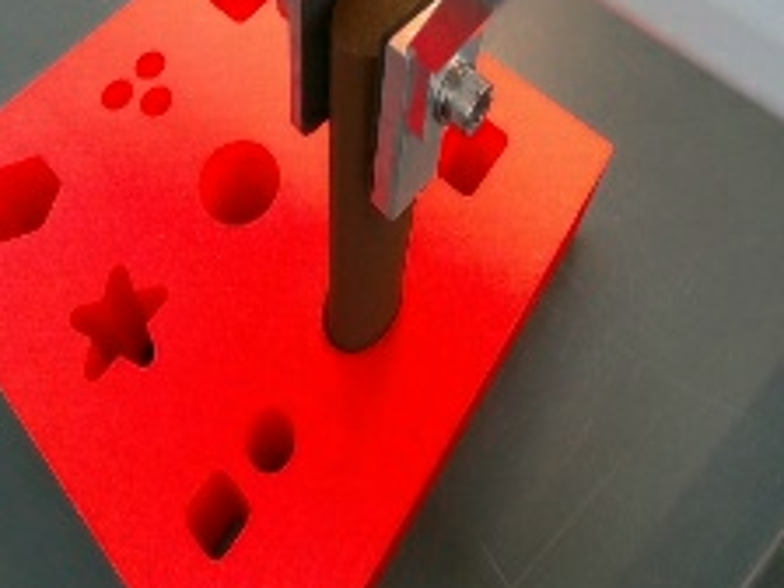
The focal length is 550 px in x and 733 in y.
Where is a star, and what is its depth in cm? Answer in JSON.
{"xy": [117, 320], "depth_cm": 22.5}
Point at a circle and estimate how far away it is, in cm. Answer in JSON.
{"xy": [243, 180], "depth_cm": 26.1}
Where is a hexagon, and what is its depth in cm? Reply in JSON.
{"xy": [19, 194], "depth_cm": 25.1}
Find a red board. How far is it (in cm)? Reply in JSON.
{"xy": [96, 169], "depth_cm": 24.2}
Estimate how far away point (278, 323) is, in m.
0.209
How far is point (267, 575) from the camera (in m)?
0.171
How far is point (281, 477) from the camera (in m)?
0.184
